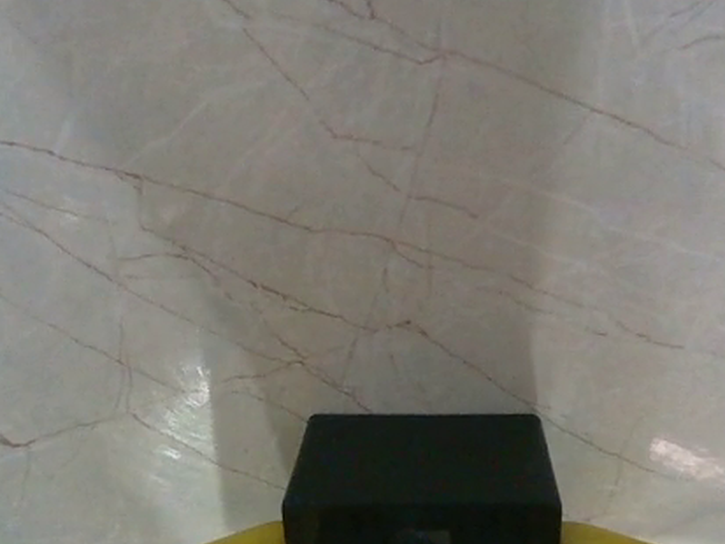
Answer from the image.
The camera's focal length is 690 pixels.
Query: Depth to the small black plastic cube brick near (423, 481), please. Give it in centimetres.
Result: Roughly 8.0 cm
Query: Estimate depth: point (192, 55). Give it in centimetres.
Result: Roughly 8.0 cm
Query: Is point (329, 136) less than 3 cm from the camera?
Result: No
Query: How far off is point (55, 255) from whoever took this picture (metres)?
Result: Roughly 0.090 m
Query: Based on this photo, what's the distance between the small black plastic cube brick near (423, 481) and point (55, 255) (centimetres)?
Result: Roughly 5.4 cm
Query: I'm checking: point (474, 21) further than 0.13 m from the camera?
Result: No
